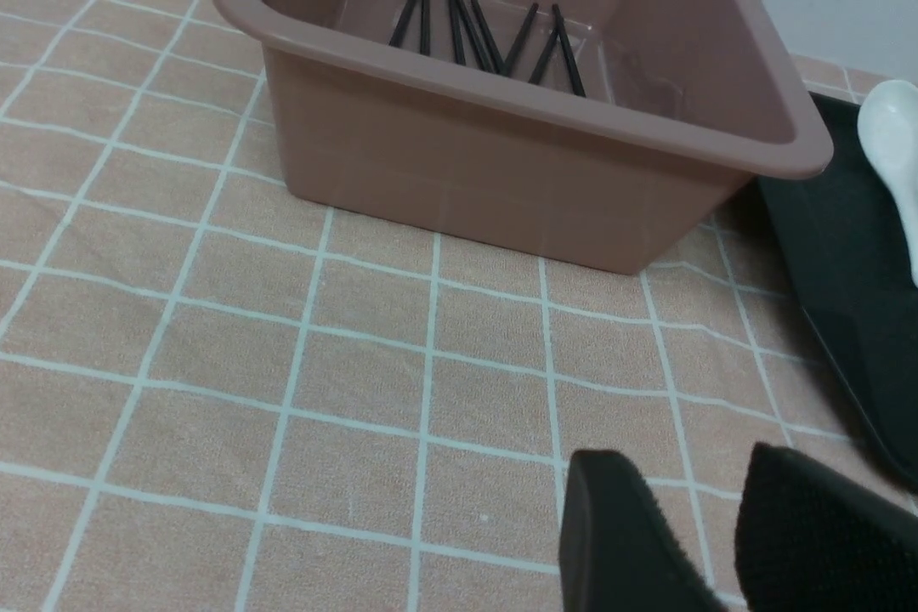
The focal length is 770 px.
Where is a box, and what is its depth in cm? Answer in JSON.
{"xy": [522, 170], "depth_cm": 32.7}
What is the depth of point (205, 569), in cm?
25.5
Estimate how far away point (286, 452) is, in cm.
29.0
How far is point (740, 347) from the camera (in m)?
0.390
